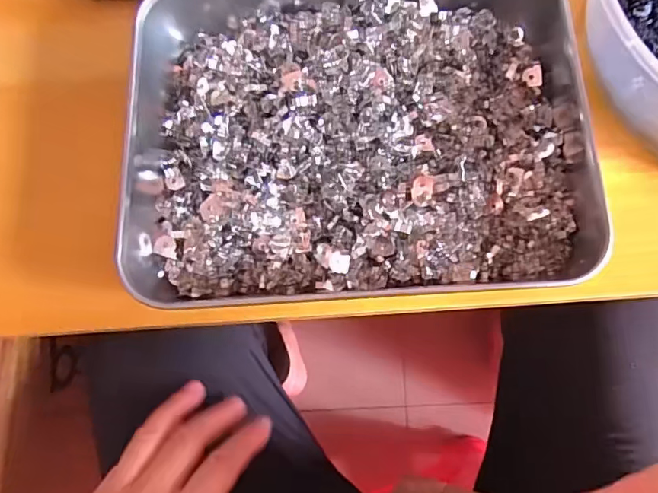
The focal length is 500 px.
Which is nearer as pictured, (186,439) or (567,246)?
(567,246)

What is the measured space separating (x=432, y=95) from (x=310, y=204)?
0.332 ft

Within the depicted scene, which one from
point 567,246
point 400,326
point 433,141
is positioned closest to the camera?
point 567,246

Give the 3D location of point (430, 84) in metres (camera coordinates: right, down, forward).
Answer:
(0.064, -0.100, 0.304)

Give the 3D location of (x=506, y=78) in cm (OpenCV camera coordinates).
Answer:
(11.1, -10.4, 30.1)

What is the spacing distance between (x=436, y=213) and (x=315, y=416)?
559 mm

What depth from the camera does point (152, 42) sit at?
315 mm

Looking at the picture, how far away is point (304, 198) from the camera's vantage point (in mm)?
302

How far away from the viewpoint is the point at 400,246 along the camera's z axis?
275mm

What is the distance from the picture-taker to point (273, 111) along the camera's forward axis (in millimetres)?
303

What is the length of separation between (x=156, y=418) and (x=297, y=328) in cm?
46.2

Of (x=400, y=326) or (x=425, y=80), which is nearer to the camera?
(x=425, y=80)

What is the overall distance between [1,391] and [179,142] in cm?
21.6

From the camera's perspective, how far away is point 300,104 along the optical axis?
0.30 m

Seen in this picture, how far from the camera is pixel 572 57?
27.2cm

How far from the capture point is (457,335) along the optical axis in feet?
2.42

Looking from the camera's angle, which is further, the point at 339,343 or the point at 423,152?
the point at 339,343

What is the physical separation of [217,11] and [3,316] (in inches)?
9.90

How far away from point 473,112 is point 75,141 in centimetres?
28.3

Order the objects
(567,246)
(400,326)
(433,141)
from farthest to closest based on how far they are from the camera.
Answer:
(400,326)
(433,141)
(567,246)

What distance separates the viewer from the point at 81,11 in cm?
40.4

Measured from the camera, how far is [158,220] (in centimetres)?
30.1

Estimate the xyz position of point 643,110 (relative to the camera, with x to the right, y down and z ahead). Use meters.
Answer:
(0.187, -0.081, 0.278)
